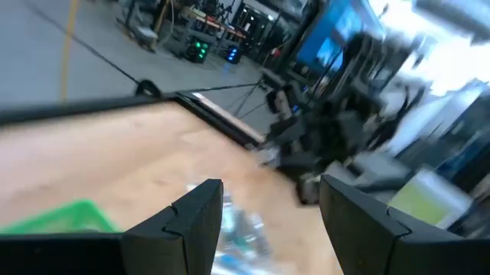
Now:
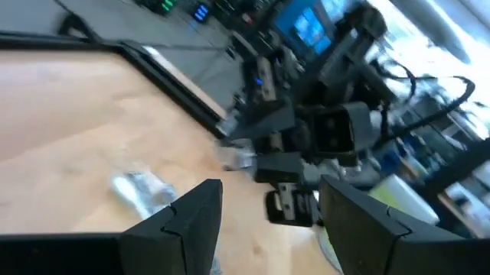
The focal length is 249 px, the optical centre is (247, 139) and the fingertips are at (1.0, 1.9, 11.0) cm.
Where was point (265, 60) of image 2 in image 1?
[281, 92]
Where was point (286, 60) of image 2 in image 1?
[294, 88]
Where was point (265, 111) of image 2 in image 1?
[284, 126]
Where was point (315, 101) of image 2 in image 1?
[326, 115]
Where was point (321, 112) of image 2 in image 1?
[326, 122]
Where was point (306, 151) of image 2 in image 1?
[318, 150]
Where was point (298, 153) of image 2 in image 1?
[310, 151]
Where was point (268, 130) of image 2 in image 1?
[285, 136]
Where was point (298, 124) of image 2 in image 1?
[307, 132]
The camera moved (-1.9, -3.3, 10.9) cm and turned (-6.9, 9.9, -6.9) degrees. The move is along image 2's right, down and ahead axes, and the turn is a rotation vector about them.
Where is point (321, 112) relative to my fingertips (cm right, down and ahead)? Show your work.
In image 1: (326, 122)
Lens distortion: small
Corrected for the turn = (326, 122) rotated by (6.9, -9.9, 6.9) degrees = (285, 100)
Parallax in x = 285 - 321 = -36 px
Pixels from centre = 285 - 247 = 38 px
Depth = (focal length · move right - pixels from centre · move ahead) / parallax = (249 · (-1.9) - 38 · 10.9) / (-36) = (-473.1 - 414.2) / (-36) = -887.3 / (-36) = 24.6 cm
Right of the camera = (x - centre x) · depth / focal length = (321 - 247) · 24.6 / 249 = 7.3 cm
Down from the camera = (y - centre y) · depth / focal length = (112 - 139) · 24.6 / 249 = -2.7 cm
Offset = (right, down, depth) - fingertips = (7.3, -2.7, 24.6) - (1.0, 1.9, 11.0) = (6.3, -4.6, 13.6) cm
Between the fingers? no
